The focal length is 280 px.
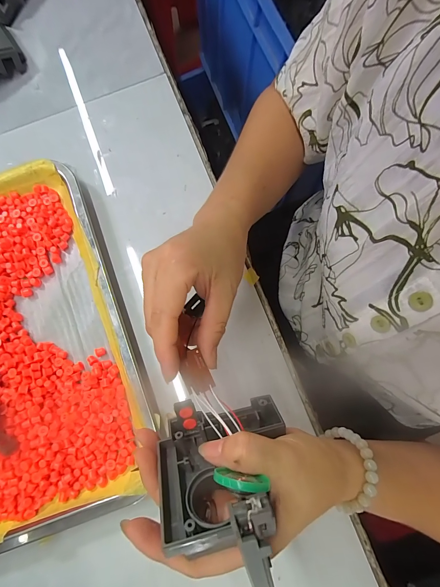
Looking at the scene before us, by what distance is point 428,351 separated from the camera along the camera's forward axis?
7.71 inches

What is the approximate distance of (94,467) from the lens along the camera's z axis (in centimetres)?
23.4

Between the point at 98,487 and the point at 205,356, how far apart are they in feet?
0.572

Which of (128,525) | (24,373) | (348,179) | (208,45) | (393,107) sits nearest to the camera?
(128,525)

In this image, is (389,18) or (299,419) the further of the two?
(299,419)

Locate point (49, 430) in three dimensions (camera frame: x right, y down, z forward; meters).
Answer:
(-0.156, 0.126, 0.237)

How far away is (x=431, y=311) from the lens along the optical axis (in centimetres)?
19.0

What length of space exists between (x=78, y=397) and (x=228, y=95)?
81.4 cm

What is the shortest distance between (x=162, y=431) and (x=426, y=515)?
210 millimetres

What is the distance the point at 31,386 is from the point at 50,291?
9.7 centimetres

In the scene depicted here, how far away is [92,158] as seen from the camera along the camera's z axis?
0.330 meters

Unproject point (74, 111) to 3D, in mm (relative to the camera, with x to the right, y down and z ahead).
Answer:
(-174, -211, 349)

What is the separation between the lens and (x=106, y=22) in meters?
0.394

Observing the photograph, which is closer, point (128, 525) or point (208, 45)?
point (128, 525)

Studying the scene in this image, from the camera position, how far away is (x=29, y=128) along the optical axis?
13.55 inches

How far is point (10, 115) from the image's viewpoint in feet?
1.134

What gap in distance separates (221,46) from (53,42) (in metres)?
0.504

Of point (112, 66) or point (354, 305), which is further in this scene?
point (112, 66)

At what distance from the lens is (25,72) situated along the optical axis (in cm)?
36.4

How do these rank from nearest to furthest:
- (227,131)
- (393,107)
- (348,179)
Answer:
(393,107), (348,179), (227,131)

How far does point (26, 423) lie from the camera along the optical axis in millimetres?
238

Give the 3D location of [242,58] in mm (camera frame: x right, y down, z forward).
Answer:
(40, -445, 601)

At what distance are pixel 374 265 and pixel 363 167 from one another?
0.065 meters
